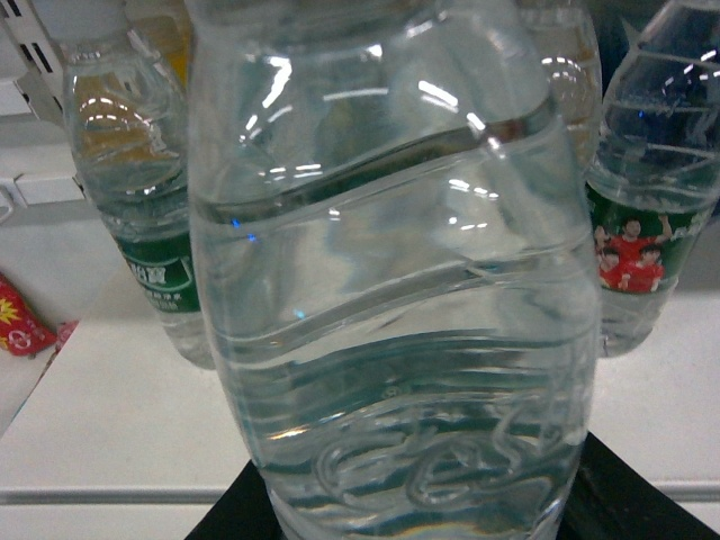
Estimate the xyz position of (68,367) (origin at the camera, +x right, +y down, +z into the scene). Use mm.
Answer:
(-217, 63, 323)

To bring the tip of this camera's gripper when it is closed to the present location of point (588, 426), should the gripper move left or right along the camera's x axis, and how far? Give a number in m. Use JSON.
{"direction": "right", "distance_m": 0.116}

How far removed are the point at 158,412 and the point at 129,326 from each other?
0.092 metres

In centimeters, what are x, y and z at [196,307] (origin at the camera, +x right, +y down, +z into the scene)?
(-9.9, 1.6, 26.0)

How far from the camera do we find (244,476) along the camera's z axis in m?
0.071

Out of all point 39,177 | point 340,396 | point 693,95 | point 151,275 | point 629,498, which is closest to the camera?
point 629,498

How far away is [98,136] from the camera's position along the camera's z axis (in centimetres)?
20.3

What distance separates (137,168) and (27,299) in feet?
1.875

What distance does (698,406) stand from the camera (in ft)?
0.843

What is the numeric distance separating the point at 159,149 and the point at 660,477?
298 mm

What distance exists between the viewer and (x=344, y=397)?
9.5cm

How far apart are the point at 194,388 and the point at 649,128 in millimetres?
295

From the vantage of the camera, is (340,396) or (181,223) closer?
(340,396)

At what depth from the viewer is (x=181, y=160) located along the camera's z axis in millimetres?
214

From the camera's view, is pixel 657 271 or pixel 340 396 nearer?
pixel 340 396

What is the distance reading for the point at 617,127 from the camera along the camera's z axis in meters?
0.202

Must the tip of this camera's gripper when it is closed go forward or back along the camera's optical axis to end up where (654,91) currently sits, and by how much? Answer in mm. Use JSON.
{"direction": "forward", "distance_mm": 88}

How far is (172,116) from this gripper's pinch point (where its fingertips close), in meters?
0.178

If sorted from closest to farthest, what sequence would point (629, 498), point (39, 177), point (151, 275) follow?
point (629, 498) → point (151, 275) → point (39, 177)

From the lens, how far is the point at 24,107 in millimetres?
418

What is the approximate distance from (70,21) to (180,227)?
0.309ft

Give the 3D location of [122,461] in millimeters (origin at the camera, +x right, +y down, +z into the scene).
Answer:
(-146, 108, 264)

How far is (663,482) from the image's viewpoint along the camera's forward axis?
9.04 inches

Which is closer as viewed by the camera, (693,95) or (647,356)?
(693,95)

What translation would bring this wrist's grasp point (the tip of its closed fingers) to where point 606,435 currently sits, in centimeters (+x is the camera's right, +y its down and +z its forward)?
(12.4, 6.4, 14.8)

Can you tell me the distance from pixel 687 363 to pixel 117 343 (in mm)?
392

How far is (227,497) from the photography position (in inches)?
2.62
